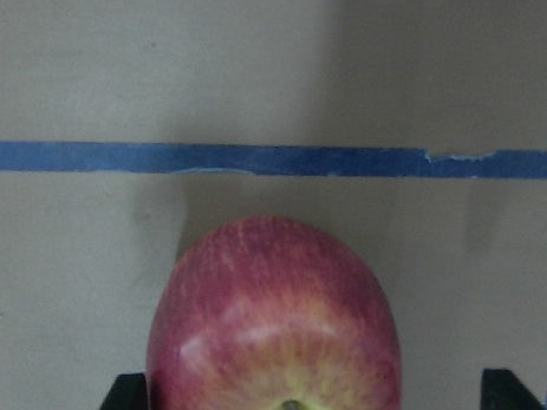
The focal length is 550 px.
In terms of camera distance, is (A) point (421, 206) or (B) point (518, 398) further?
(A) point (421, 206)

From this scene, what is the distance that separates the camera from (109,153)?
174 mm

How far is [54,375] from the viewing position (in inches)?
7.97

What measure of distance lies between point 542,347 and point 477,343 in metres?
0.03

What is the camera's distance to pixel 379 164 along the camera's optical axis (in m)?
0.18

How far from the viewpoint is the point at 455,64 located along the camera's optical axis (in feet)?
0.55

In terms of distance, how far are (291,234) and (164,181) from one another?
0.05 metres

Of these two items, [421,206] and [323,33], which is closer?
[323,33]

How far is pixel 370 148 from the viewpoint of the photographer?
177mm

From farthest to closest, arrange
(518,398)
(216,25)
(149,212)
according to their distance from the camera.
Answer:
1. (149,212)
2. (216,25)
3. (518,398)

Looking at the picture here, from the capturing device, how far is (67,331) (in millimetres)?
196

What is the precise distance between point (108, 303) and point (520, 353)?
0.15 meters

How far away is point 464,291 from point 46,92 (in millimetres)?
155

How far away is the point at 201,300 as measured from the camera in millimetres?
142

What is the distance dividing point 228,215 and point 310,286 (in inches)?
2.06

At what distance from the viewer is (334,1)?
0.16m

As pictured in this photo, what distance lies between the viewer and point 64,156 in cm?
17.4

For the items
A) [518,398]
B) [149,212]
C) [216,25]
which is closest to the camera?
[518,398]

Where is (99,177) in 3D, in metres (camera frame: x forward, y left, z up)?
(0.177, 0.056, 0.009)

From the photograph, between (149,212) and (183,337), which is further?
(149,212)

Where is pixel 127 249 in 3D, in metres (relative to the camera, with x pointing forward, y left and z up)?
(0.186, 0.050, -0.015)

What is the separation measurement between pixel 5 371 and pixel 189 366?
0.10 meters

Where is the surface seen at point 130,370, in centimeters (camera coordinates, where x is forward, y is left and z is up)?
(20.3, 5.3, -6.1)
